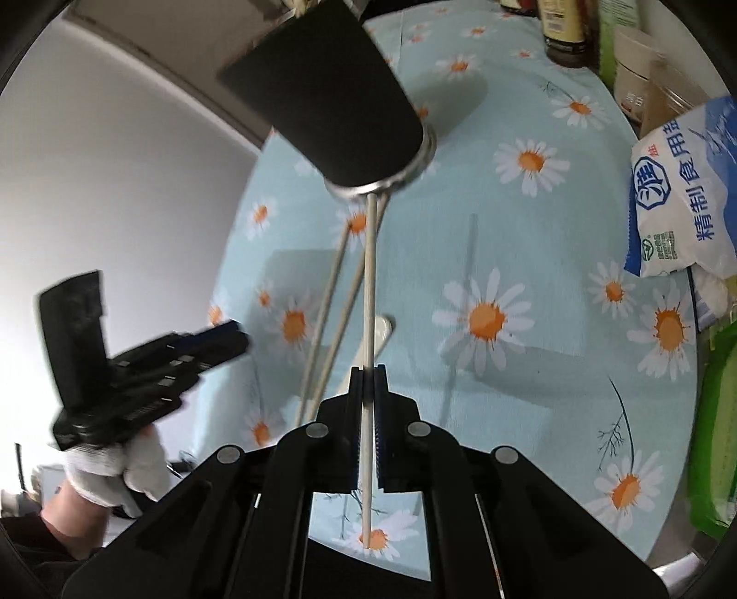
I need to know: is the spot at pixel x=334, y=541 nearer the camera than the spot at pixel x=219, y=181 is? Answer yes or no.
yes
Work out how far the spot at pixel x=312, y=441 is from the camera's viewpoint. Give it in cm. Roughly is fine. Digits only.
7
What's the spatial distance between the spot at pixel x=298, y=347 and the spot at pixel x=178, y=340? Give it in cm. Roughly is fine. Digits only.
10
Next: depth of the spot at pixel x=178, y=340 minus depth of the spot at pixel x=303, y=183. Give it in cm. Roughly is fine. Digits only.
-10
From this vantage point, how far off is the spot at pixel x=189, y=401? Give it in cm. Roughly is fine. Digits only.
118
